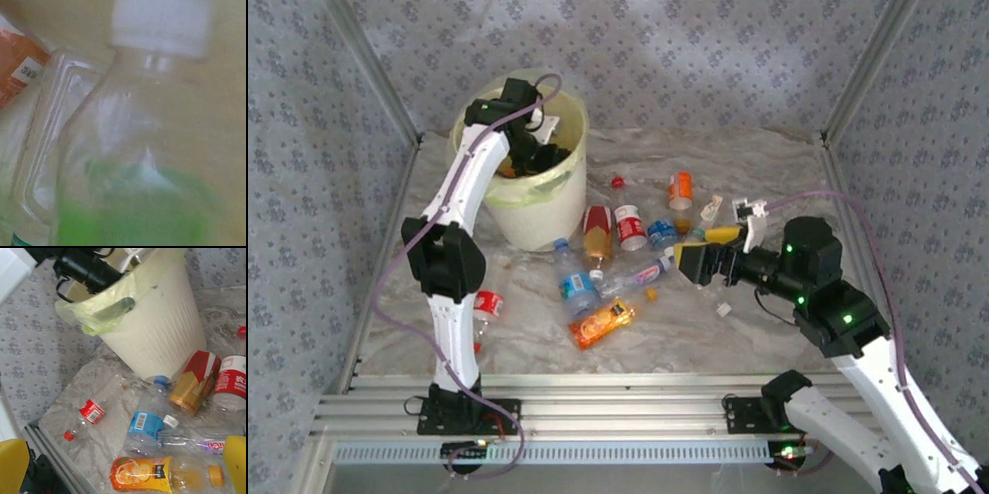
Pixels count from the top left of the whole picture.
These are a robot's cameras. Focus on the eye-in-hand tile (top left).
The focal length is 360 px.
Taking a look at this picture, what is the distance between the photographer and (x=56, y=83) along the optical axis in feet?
0.72

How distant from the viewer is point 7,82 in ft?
0.70

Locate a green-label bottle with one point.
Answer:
[128,209]

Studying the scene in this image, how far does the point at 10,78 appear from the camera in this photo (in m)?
0.21

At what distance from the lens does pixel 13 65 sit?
20.9 cm

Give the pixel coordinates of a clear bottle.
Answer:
(41,172)
